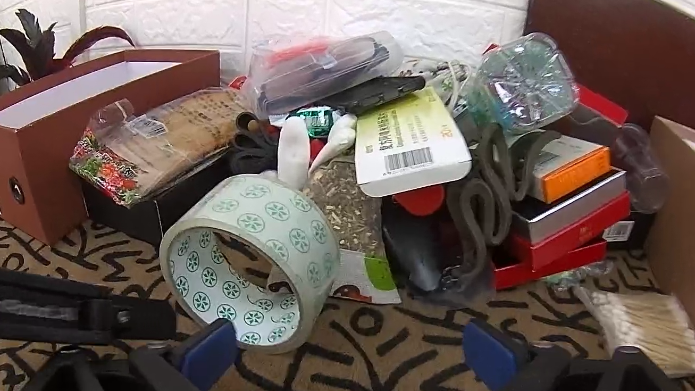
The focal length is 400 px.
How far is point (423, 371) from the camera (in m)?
0.212
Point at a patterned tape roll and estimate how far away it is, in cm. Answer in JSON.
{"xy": [254, 210], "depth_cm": 18.1}
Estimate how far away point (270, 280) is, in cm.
24.1
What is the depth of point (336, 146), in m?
0.269
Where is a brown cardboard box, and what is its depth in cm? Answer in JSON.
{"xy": [21, 138], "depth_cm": 21.5}
